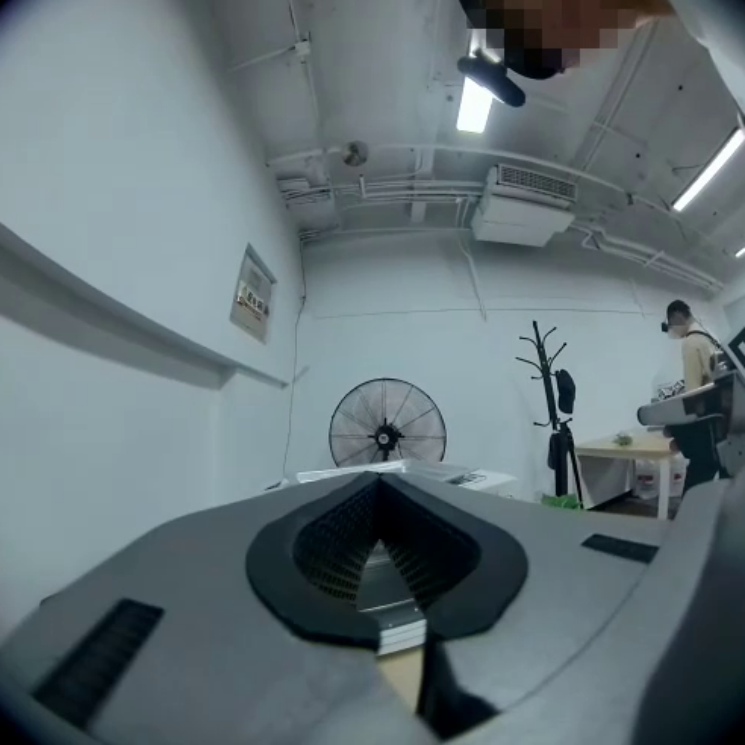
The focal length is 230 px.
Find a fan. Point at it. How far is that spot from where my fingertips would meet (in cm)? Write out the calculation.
Where the fingertips would meet: at (395, 461), depth ≈ 11.0 cm
Fan: at (386, 420), depth ≈ 152.0 cm
Ahead = object depth − fingertip depth = 152.0 − 11.0 = 141.0 cm
Right of the fingertips ≈ 3.8 cm
Down from the fingertips ≈ 37.9 cm
Total distance = √(ahead² + right² + down²) = √(141.0² + 3.8² + 37.9²) = 146.1 cm
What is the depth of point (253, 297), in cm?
145.5
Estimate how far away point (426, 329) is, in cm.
210.0
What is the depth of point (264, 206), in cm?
149.4
